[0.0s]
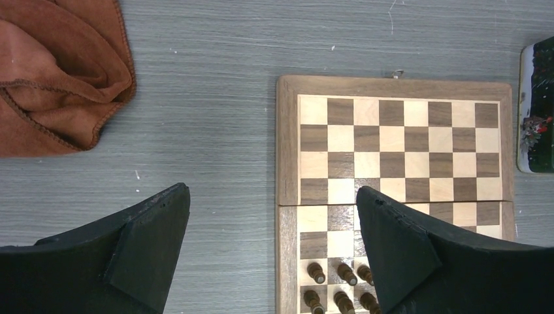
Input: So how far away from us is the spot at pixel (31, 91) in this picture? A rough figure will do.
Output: The depth is 25 centimeters.
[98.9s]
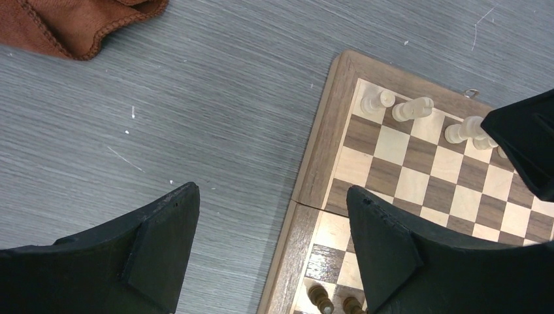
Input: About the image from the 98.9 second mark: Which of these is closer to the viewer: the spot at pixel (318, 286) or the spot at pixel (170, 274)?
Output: The spot at pixel (170, 274), by the look of it.
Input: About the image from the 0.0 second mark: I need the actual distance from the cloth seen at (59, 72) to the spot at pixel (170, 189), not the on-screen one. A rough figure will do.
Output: Approximately 19 centimeters.
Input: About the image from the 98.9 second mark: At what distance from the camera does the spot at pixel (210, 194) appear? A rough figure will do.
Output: 25 centimeters.
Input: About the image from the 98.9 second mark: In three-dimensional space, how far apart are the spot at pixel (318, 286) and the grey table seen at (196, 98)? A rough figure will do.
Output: approx 20 centimeters
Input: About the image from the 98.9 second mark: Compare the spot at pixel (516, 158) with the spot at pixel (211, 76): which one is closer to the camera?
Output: Should be the spot at pixel (516, 158).
